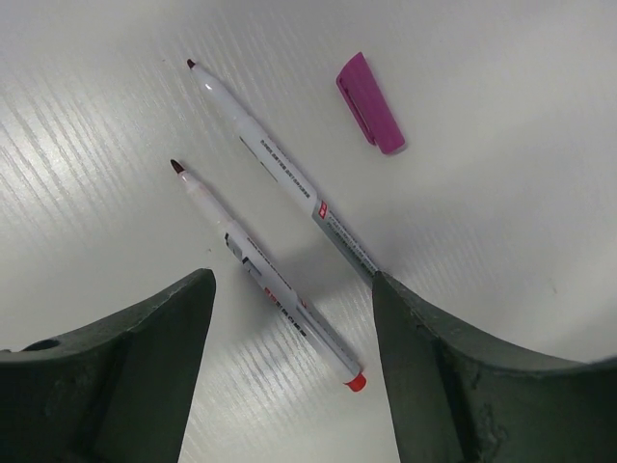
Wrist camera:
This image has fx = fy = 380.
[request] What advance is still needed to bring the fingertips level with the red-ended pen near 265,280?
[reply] 12 mm
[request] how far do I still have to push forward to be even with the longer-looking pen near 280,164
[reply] 44 mm
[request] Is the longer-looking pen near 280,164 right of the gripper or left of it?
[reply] left
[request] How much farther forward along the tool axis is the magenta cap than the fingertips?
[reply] 60 mm
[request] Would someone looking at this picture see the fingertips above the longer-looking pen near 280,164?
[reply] no
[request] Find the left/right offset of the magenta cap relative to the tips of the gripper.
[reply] right by 24 mm
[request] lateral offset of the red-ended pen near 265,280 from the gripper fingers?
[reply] left by 20 mm
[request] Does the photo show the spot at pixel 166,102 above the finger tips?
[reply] yes
